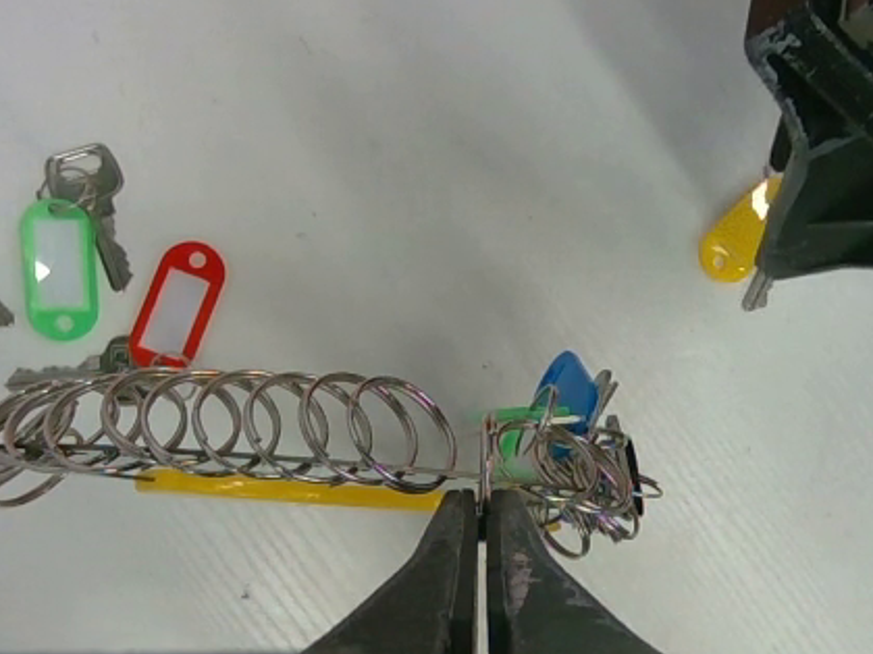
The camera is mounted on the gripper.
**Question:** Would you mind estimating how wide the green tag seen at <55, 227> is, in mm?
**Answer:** approximately 23 mm

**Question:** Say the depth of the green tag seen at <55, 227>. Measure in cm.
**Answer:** approximately 27.5 cm

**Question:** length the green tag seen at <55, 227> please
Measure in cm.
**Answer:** approximately 4.9 cm

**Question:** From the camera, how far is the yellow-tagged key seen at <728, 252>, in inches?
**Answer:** approximately 12.1 in

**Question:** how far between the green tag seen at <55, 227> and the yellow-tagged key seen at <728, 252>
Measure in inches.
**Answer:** approximately 9.5 in

